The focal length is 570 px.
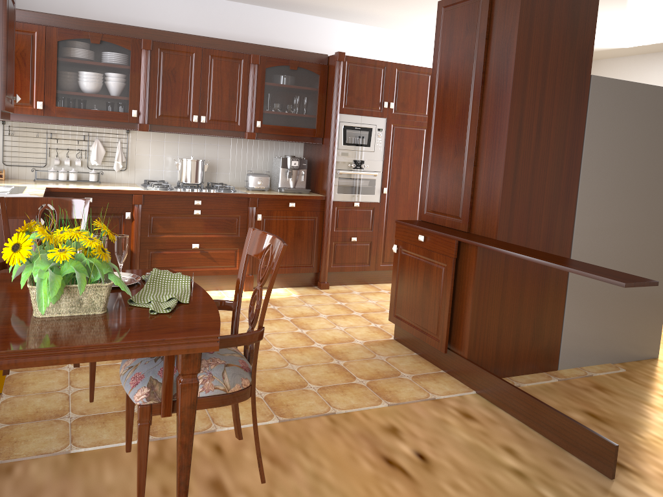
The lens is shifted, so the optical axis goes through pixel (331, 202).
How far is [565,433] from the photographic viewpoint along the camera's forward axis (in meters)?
2.49

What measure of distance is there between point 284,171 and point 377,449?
300 cm

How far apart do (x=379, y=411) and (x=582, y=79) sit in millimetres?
2133

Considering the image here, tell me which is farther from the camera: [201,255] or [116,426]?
[201,255]

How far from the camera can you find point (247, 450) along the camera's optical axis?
2.31 meters

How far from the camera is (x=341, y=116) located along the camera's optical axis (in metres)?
4.96

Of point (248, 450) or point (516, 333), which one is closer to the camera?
point (248, 450)

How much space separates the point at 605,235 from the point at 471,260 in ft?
3.20

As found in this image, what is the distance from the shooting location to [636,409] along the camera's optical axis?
117 inches

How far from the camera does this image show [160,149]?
4906 millimetres

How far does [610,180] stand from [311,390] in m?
2.15

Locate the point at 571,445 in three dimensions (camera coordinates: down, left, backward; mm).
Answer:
(1045, -1032, -2462)

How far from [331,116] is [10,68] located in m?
2.49

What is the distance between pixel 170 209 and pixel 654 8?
3980mm

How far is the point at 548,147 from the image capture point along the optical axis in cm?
319

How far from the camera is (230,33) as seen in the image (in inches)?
199

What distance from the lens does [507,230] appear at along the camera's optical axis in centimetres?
313

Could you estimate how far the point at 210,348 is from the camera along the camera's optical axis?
4.59 feet

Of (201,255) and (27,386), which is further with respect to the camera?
(201,255)

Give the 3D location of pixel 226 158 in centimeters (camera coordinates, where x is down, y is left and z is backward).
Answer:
(-40, 95, -516)

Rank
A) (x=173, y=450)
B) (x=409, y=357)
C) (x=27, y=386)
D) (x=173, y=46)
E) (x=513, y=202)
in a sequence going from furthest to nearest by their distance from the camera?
(x=173, y=46) → (x=409, y=357) → (x=513, y=202) → (x=27, y=386) → (x=173, y=450)

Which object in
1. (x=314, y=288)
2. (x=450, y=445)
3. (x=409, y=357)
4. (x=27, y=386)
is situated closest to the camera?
(x=450, y=445)

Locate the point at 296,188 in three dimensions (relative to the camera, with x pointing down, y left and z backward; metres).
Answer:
(-0.12, 0.31, -5.02)
